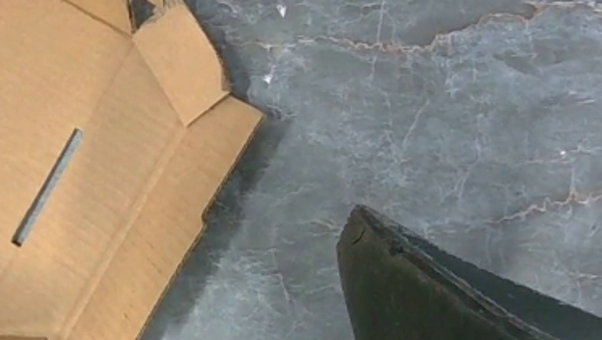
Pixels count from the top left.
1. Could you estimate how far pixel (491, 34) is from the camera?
Pixel (491, 34) sits about 9.1 in away.
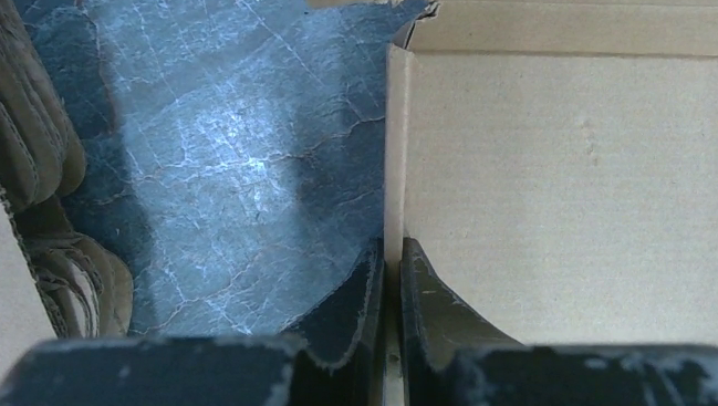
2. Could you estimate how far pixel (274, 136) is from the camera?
Pixel (274, 136) sits about 5.6 in away.
